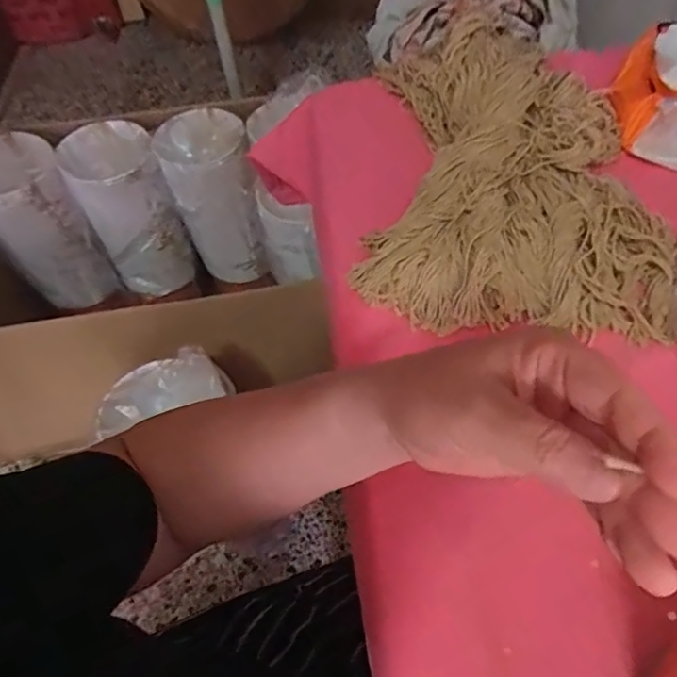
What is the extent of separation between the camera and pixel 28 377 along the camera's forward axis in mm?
930

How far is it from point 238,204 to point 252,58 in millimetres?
1253

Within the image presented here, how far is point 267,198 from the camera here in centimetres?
94.5

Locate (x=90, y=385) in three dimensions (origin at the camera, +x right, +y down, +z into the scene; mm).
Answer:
(-401, 79, 960)

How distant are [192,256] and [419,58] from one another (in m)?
0.770

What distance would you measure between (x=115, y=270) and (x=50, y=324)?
1.216 ft

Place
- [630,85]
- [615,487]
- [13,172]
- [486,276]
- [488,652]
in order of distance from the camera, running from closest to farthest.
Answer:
[615,487] → [488,652] → [486,276] → [630,85] → [13,172]

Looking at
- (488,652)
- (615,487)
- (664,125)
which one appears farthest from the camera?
(664,125)

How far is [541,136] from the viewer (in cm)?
47.5

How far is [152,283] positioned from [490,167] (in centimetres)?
95.7

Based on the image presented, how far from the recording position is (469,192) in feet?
1.400

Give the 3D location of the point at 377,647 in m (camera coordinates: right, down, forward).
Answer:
(0.023, 0.180, 0.315)

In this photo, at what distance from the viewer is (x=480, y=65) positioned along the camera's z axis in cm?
51.7

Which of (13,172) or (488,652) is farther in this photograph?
(13,172)

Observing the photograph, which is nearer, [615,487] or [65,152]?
[615,487]

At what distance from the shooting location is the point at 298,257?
1.007 metres

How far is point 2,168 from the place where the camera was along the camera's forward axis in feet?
3.388

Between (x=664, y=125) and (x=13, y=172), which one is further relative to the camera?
(x=13, y=172)

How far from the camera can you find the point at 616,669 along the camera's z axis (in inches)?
10.92

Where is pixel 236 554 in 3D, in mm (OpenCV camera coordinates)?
(-194, 416, 1075)

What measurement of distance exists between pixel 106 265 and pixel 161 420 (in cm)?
94.6

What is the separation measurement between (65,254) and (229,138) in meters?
0.397

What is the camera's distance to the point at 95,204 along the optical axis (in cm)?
108.9
